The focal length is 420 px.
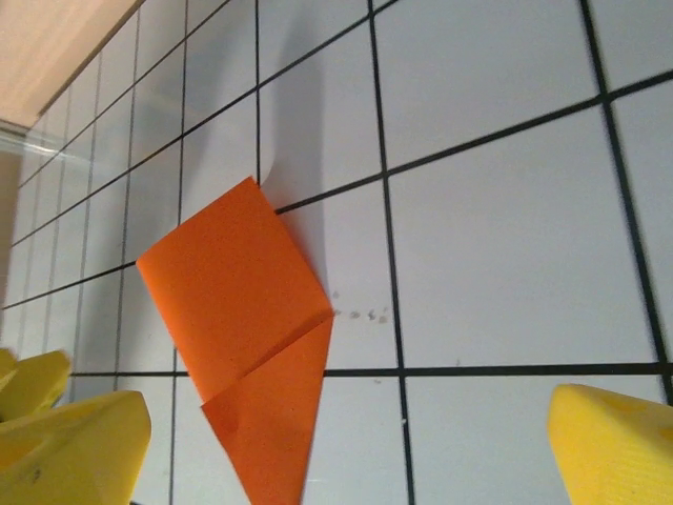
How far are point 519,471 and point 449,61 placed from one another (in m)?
0.185

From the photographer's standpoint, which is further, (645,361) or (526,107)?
(526,107)

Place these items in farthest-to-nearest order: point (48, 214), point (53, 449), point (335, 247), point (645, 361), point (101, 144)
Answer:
point (48, 214), point (101, 144), point (335, 247), point (645, 361), point (53, 449)

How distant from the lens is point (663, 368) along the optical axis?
136 millimetres

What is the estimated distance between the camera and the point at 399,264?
20.5cm

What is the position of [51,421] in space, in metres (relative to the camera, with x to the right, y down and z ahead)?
(-0.053, 0.030, 0.076)

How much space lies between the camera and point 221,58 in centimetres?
33.7

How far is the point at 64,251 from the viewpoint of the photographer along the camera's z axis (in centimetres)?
50.7

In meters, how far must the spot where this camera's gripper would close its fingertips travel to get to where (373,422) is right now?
0.119

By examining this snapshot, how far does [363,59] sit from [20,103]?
0.711 m

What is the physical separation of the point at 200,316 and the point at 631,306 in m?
0.211

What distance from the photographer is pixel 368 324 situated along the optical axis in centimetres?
21.2

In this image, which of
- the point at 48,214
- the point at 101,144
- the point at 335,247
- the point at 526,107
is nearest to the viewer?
the point at 526,107

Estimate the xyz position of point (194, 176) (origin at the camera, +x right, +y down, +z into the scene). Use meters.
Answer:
(-0.116, -0.066, 0.338)

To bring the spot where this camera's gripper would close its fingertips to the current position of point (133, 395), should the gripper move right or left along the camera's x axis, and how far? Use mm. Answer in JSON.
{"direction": "left", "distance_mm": 46}

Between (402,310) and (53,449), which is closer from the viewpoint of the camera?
(53,449)

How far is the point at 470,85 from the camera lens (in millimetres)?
194

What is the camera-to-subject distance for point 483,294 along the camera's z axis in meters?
0.177

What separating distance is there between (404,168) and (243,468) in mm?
188

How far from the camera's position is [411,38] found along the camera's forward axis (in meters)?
0.219

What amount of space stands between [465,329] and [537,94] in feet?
0.343

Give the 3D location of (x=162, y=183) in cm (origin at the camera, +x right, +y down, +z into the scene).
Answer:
(-15.6, -6.6, 37.1)

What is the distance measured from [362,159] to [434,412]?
0.134 m

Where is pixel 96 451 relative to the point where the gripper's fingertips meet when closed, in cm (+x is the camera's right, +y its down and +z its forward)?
(-4.7, 0.2, -1.7)

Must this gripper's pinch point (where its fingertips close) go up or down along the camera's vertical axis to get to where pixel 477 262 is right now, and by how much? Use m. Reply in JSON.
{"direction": "up", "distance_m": 0.032}

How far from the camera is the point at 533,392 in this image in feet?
0.523
